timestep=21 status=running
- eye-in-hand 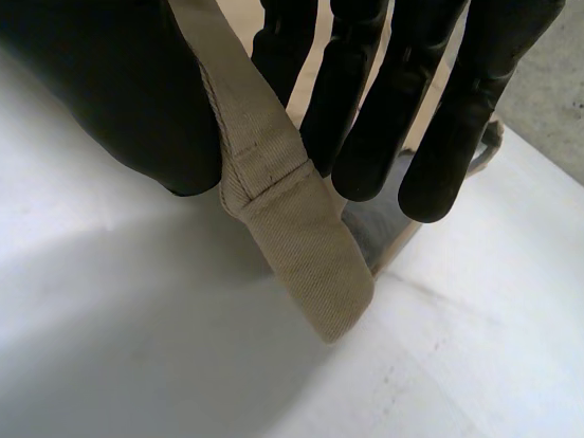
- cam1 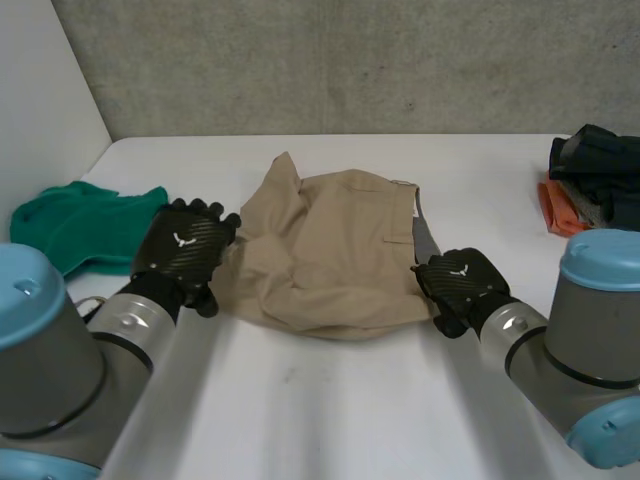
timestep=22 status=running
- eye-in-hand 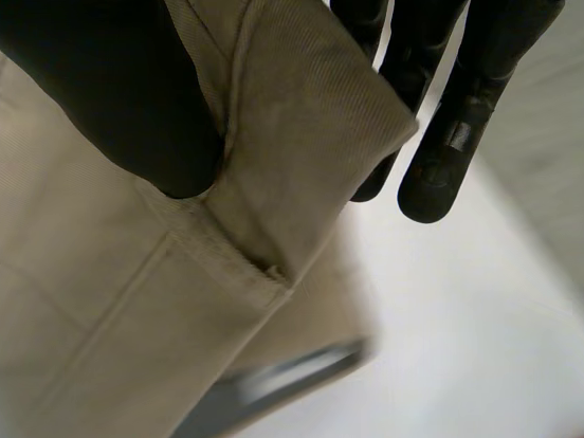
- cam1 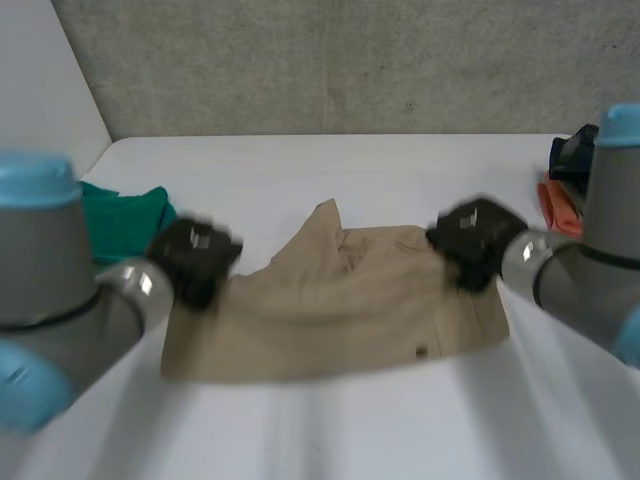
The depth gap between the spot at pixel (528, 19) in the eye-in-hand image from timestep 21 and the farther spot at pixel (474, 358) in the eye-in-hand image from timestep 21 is 3.8 in.
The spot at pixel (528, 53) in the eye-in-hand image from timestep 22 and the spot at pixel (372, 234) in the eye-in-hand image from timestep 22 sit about 16.9 in from each other.
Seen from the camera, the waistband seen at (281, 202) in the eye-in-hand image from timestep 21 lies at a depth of 3.8 in.
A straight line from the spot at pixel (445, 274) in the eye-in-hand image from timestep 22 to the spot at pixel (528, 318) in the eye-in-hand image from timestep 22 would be 4.8 in long.
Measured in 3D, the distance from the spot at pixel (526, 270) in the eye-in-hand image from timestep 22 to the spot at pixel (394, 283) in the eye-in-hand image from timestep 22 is 9.5 in.
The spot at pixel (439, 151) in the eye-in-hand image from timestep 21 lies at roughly 4.6 in from the camera.
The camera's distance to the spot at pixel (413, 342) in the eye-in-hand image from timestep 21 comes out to 7.0 in.
